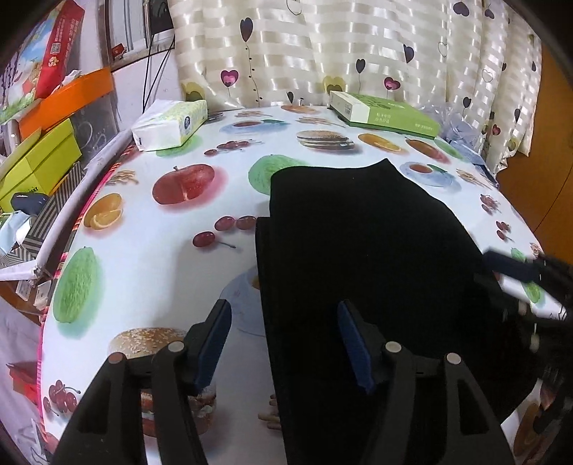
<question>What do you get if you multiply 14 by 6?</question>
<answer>84</answer>
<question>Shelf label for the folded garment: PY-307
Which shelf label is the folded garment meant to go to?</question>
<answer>PY-307</answer>
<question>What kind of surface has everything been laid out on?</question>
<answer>A table with a fruit-print cover</answer>
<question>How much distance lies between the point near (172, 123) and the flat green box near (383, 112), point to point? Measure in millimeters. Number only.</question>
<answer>385</answer>
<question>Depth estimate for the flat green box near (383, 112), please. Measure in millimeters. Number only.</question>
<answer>344</answer>
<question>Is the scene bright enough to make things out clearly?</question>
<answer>Yes, it is well lit, with daylight seeming to come from behind the curtain.</answer>
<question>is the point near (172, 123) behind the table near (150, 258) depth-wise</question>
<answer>yes</answer>
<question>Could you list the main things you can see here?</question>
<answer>Dark garment, table, boxes, curtain, black gripper fingers</answer>
